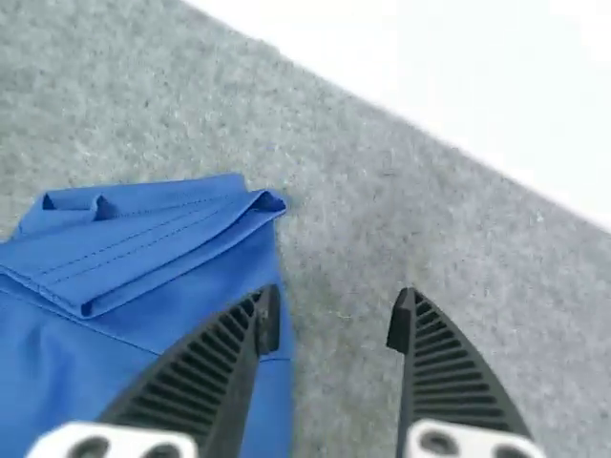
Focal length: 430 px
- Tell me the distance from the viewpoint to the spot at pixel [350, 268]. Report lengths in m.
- 0.23 m.
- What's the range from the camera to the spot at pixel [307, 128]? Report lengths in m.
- 0.25 m.
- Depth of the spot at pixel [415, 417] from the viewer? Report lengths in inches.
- 3 in.
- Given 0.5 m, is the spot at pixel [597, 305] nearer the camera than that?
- Yes.
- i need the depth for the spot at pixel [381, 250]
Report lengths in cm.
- 24 cm.
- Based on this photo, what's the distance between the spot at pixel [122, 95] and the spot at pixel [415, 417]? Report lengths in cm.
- 20 cm.
